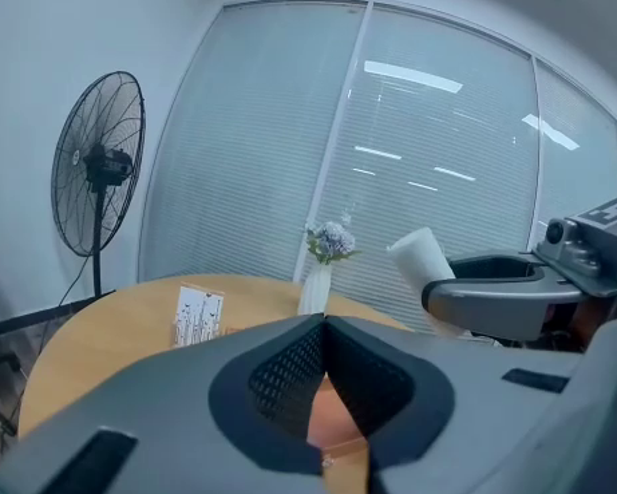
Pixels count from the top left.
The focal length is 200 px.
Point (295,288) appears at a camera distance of 86.7 cm.
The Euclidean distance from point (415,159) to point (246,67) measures 106.4 cm.
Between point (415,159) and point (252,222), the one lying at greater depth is point (252,222).
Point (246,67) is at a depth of 86.5 cm.
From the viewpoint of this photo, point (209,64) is 91.3 cm away.
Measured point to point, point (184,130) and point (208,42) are 69.2 cm apart.
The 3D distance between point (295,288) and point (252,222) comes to 37.3 cm.
